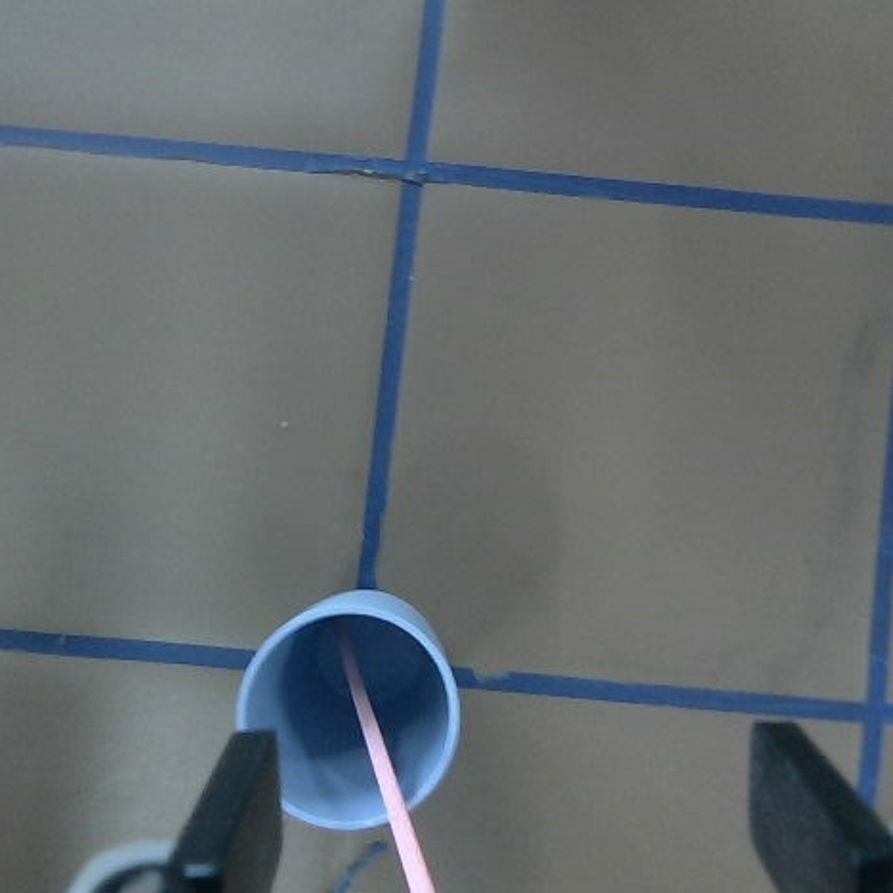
How far above or below the gripper's pointing line does the stick @ (384, 781) sit in the in-hand camera? Down 8.5 centimeters
Distance from the jaw tips to the stick @ (384, 781) along the approach axis? 15.3 centimeters
What is the depth value of the cup @ (308, 741)? 36.5 centimeters
In which direction and by how much should the end effector translate sideways to align with the stick @ (384, 781)? Left 3.4 centimeters
In this picture, the cup @ (308, 741) is left of the gripper or right? Left
